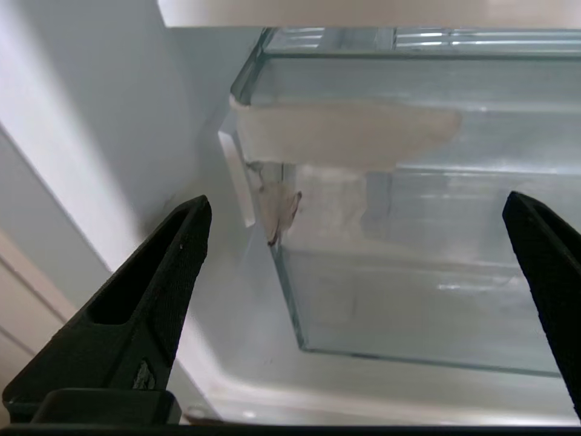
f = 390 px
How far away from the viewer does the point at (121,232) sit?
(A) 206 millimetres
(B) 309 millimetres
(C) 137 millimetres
(C)
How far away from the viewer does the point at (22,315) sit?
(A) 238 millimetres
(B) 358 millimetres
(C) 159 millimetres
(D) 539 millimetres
(A)
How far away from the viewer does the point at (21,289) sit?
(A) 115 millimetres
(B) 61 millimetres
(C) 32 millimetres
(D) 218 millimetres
(D)
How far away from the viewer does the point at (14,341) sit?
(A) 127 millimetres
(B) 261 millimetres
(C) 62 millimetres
(B)
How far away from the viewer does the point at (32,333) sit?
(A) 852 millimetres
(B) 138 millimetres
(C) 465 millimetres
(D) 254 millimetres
(D)
